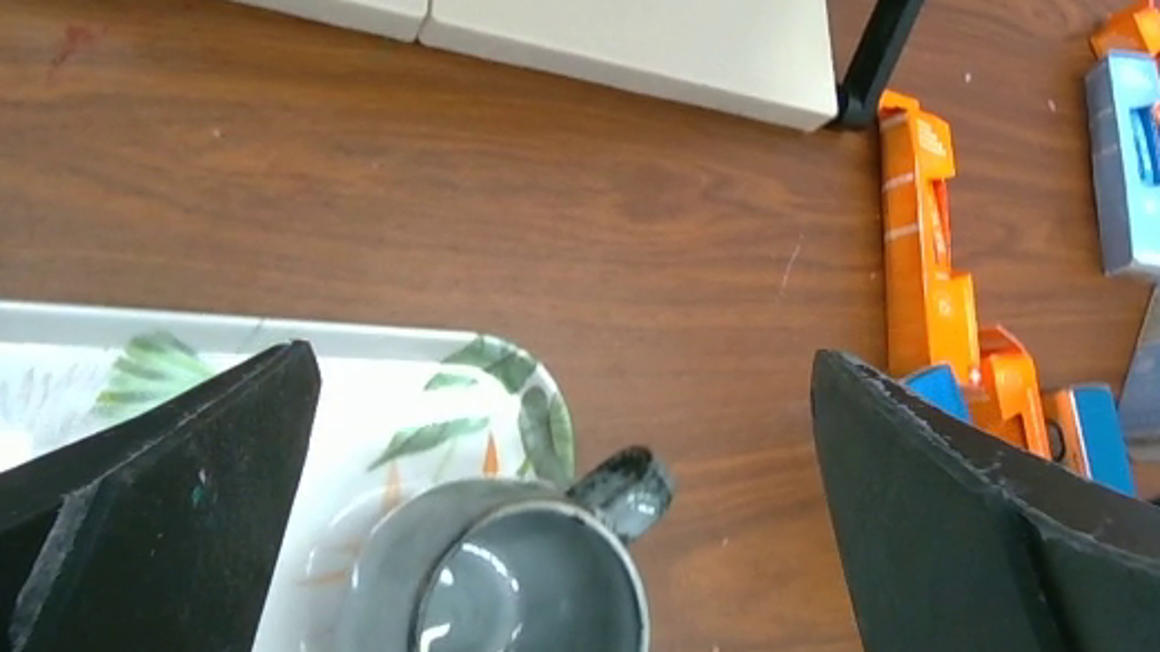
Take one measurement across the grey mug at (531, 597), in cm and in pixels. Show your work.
Actual size ≈ 9.8 cm
Endpoints: (346, 597), (646, 597)
Apparent size = 646 − 346 = 300 px
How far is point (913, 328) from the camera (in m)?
0.47
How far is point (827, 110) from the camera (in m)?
0.47
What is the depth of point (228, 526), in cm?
11.2
